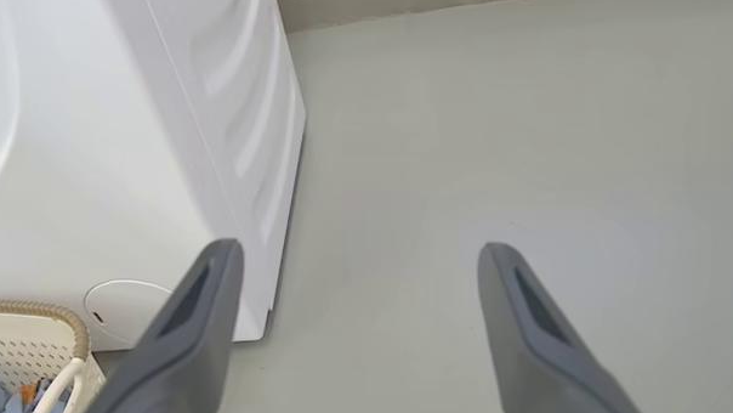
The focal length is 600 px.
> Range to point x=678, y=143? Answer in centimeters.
It's 73.7 cm away.
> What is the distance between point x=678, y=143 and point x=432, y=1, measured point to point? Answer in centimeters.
It comes to 53.6 cm.
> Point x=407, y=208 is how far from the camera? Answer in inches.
Its depth is about 29.0 in.
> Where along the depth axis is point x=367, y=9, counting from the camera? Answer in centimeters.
About 111.4 cm from the camera.
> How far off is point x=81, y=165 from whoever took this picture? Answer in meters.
About 0.451 m.
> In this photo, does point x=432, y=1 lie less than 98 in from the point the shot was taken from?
Yes
